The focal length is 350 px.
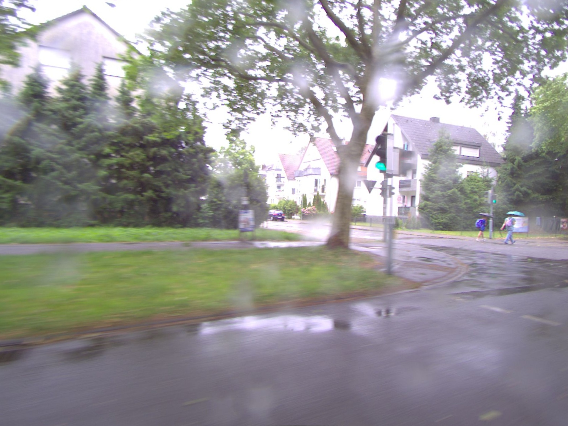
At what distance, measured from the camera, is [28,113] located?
19.5m

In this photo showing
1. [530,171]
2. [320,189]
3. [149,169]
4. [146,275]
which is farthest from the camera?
[320,189]

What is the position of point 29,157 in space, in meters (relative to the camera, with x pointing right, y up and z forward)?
(-13.36, 2.83, 19.18)

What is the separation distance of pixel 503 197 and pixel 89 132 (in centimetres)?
3559

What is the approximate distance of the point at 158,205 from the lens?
879 inches

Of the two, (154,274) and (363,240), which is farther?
(363,240)

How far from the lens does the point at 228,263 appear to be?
779 cm

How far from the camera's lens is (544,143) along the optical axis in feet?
97.5

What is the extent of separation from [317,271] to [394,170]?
8.96ft

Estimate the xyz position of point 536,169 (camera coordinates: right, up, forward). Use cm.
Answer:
(2502, 412, 3337)

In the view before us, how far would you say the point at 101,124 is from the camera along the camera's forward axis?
21.9 m

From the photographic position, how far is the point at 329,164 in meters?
53.4

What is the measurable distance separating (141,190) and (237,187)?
598cm

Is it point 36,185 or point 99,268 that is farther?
point 36,185

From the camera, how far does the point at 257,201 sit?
76.2 feet

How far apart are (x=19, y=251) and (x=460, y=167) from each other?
128 feet

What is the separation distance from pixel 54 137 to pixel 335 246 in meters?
17.9

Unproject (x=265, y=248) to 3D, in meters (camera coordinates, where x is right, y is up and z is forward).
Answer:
(-0.53, -0.99, 10.22)

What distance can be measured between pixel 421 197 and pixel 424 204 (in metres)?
3.83

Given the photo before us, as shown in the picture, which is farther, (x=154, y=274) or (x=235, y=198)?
(x=235, y=198)

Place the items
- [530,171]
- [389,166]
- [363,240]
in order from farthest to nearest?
1. [530,171]
2. [363,240]
3. [389,166]

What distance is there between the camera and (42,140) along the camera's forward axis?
1994cm

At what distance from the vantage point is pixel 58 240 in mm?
11207
